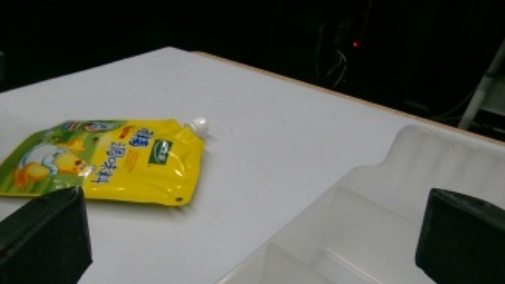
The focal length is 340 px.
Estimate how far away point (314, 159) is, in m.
0.36
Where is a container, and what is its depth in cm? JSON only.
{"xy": [359, 270], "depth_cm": 24.5}
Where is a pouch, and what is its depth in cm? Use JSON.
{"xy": [104, 158], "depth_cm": 33.6}
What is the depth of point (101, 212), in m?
0.30
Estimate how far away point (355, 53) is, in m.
1.82
